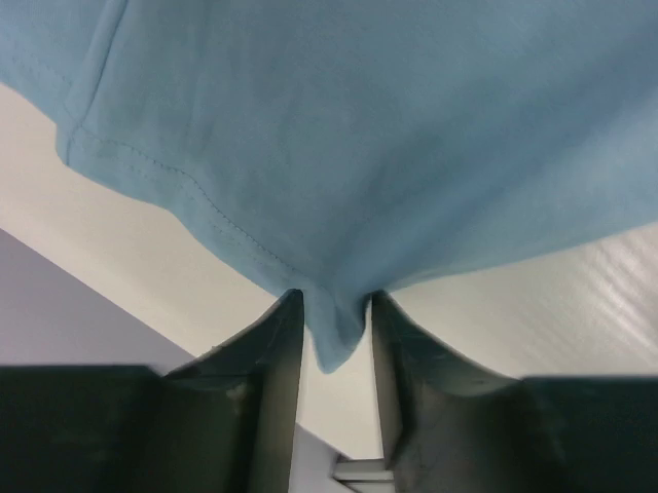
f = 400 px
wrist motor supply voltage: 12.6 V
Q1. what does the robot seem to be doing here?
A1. it seems to be handling a piece of cloth, maybe to fold or move it.

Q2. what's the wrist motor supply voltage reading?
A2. 12.6 V

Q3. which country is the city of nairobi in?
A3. kenya

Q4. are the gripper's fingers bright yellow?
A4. no, the gripper's fingers are dark, close to black.

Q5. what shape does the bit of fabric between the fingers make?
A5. it bunches into a small pointed tip.

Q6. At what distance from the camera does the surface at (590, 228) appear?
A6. About 111 mm from the camera.

